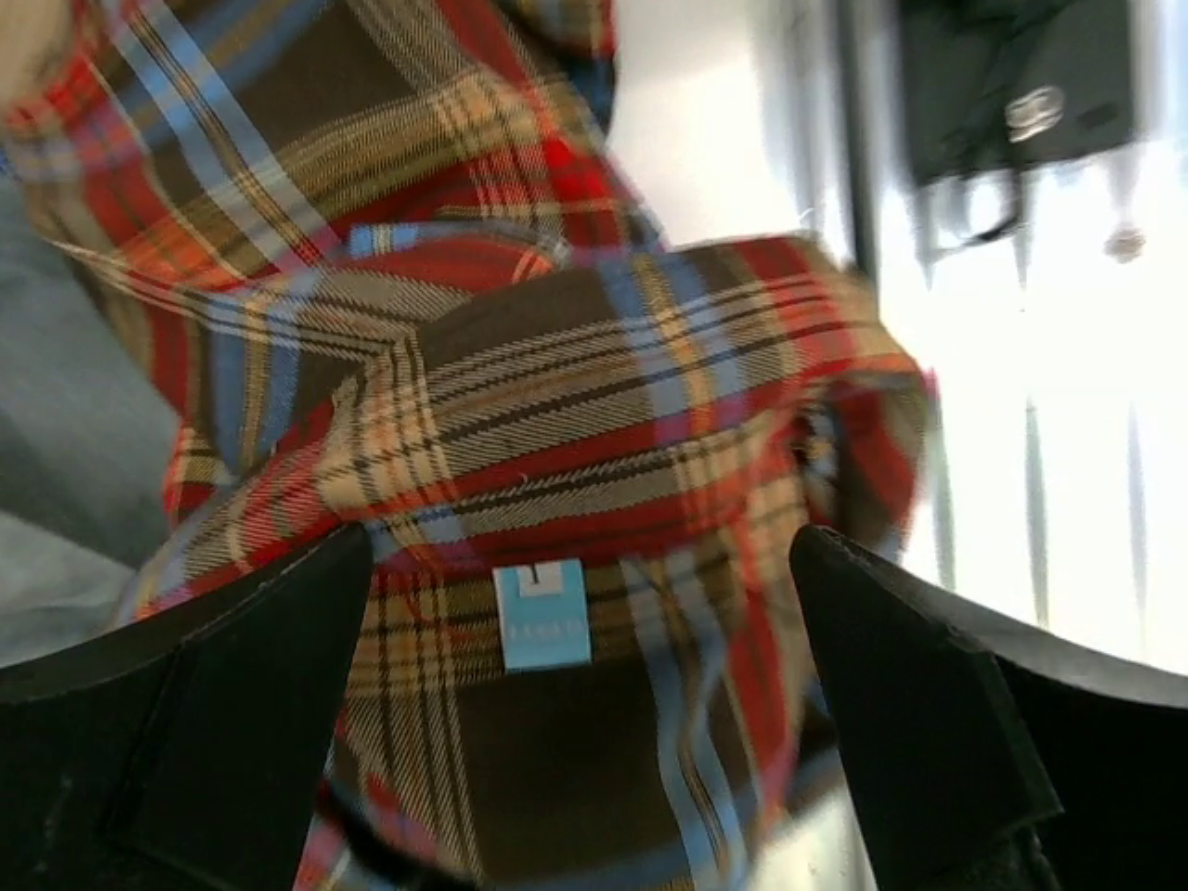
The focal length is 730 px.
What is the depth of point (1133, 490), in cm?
23.7
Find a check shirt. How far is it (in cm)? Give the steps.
Pixel: (353, 223)
Edges: (177, 445), (919, 445)
Size in the image = 919 - 177 = 742 px
Physical size ≈ 20.0 cm
Distance from the camera = focal length · physical size / size in the image = 730 · 20.0 / 742 = 19.7 cm
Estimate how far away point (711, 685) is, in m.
0.170
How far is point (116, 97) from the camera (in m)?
0.210
